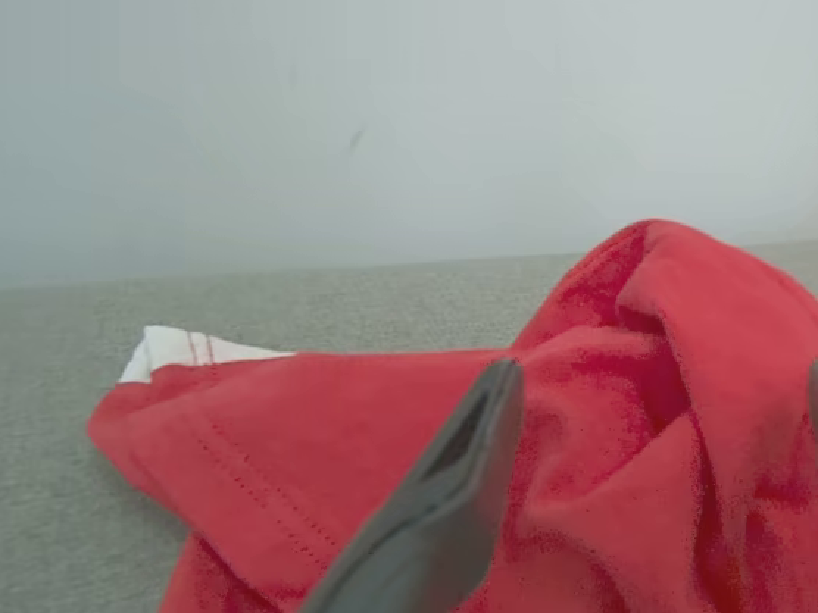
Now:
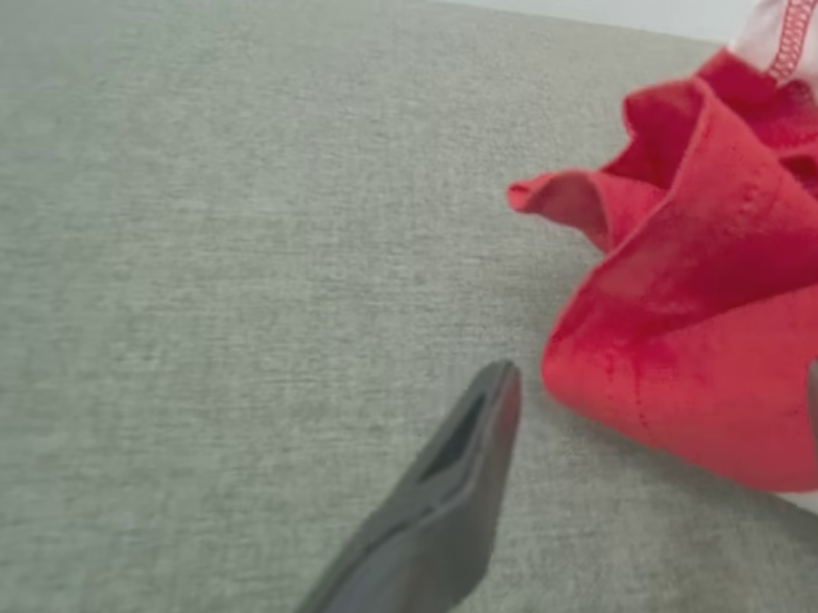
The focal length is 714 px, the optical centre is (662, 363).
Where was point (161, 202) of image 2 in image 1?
out of view
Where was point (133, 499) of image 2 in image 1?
out of view
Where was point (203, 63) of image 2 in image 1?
out of view
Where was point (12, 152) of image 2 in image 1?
out of view
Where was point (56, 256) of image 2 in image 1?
out of view
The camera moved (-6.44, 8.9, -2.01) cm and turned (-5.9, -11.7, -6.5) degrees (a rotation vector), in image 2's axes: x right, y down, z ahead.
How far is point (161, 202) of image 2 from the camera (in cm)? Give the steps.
In image 1: out of view, so can't triangulate
Estimated depth ≈ 16.1 cm
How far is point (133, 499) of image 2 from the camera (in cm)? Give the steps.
In image 1: out of view, so can't triangulate
Estimated depth ≈ 11.4 cm
